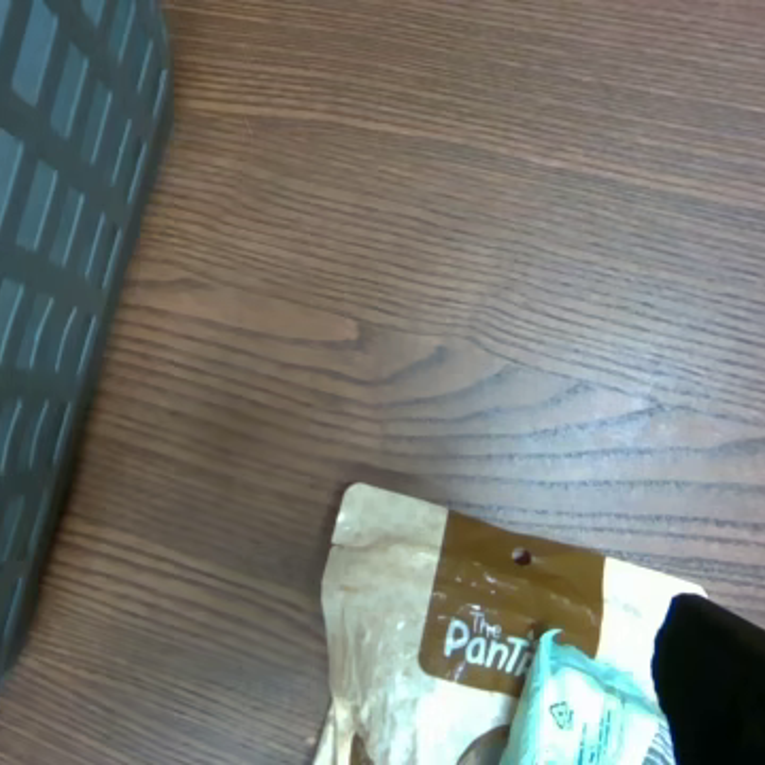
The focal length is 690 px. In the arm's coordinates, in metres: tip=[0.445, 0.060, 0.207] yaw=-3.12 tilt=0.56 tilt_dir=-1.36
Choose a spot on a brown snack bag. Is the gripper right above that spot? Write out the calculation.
Brown snack bag: pixel (445, 587)
Going straight down, the gripper lands at: (363, 509)
Offset right in the image ≈ 0.032 m
Offset up in the image ≈ -0.029 m
Image right, in the arm's axes = (cos(yaw), sin(yaw)) = (cos(-3.12), sin(-3.12)) = (-1.000, -0.022)
Image up, in the arm's axes = (-sin(yaw), cos(yaw)) = (0.022, -1.000)
Move = offset right × image right + offset up × image up = 0.032 × (-1.000, -0.022) + (-0.029) × (0.022, -1.000) = (-0.033, 0.028) m
New position = tip + move = (0.445, 0.060) + (-0.033, 0.028) = (0.412, 0.088) m
Distance to move = √((-0.033)² + 0.028²) = 0.043 m
Lined up (within 0.02 m)? 0.043 ≥ 0.02, so no
